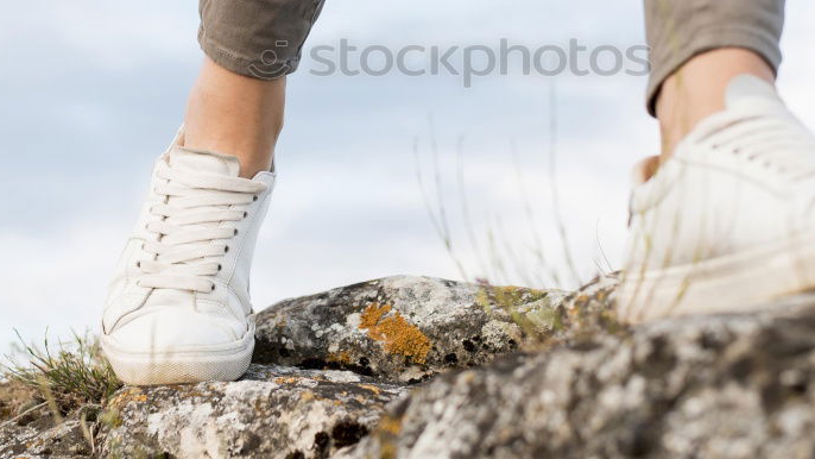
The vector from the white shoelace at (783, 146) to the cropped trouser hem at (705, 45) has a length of 9.4 cm.
